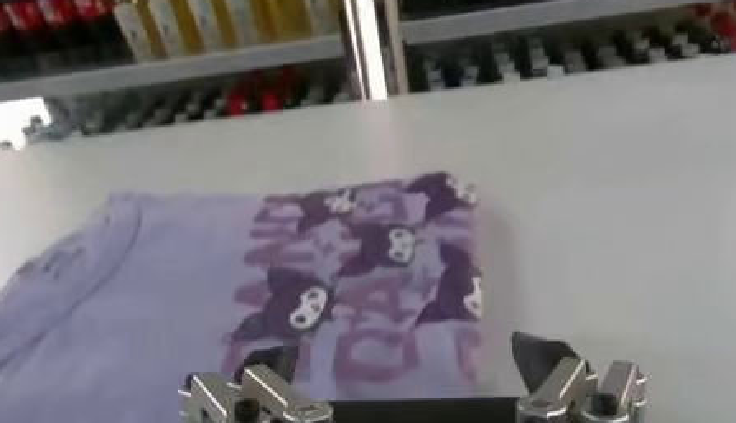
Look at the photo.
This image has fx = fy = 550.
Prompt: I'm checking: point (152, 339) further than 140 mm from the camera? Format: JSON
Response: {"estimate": true}

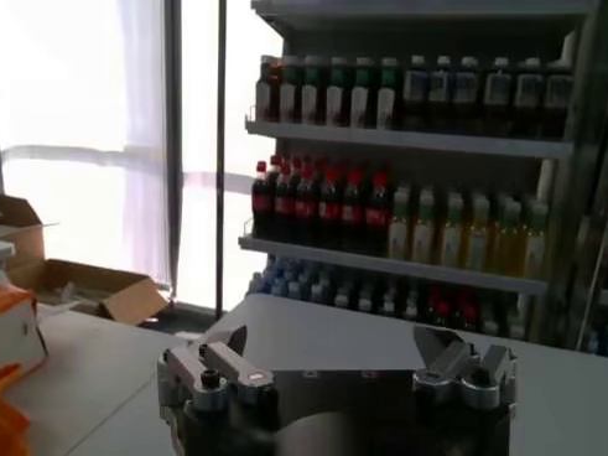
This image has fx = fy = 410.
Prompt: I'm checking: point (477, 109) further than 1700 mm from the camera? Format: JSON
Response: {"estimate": false}

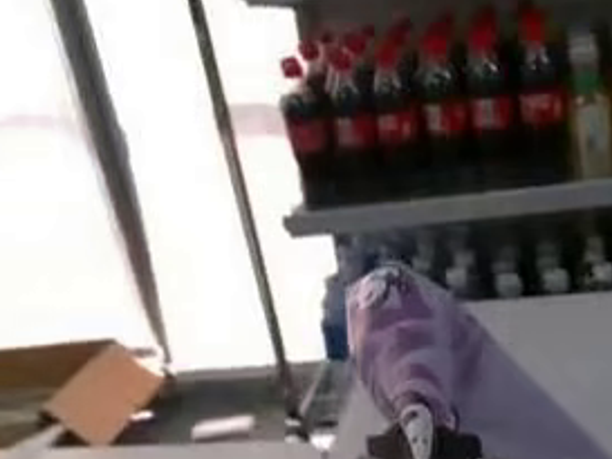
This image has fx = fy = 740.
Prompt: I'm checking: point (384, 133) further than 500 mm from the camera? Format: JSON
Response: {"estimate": true}

